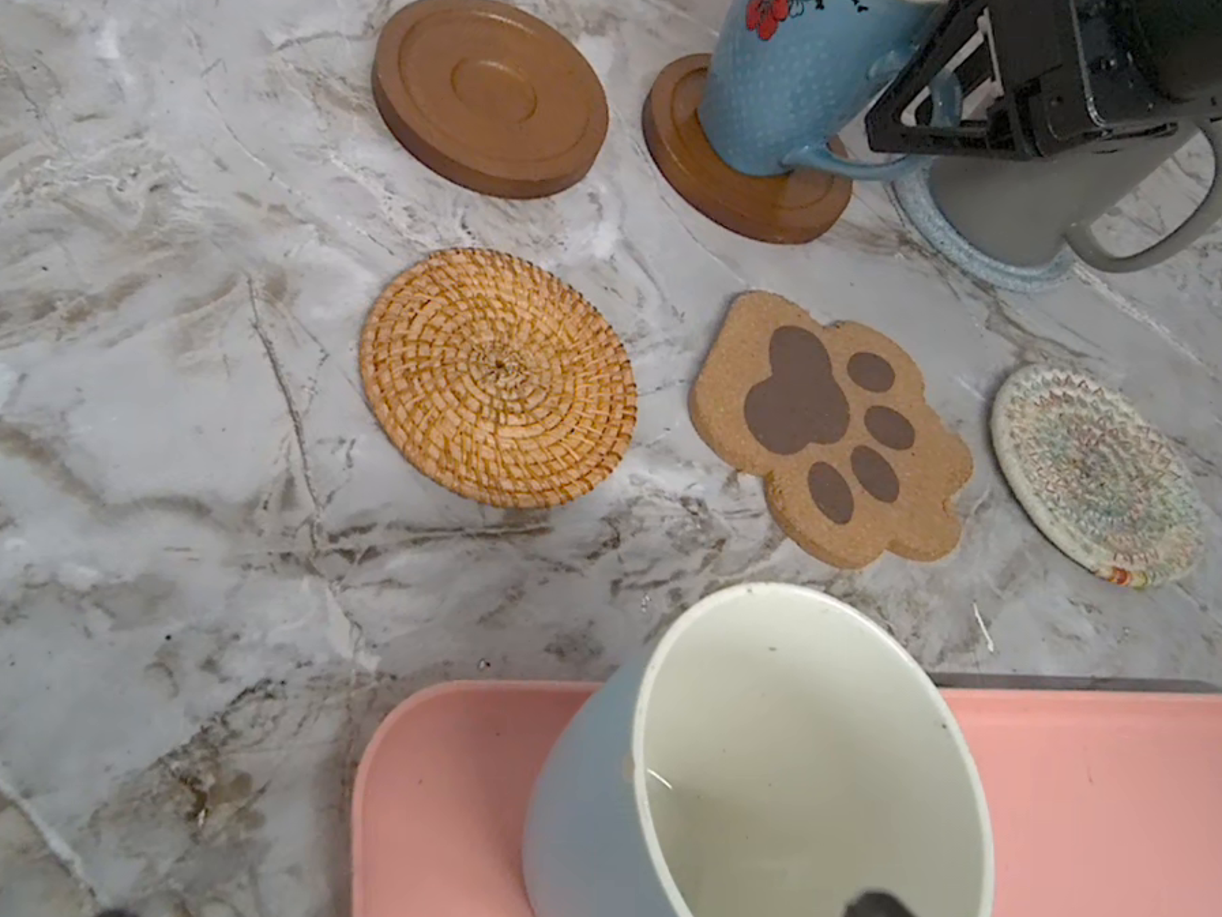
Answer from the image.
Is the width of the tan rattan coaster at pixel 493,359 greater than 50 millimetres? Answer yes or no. Yes.
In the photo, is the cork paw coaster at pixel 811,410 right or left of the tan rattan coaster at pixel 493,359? right
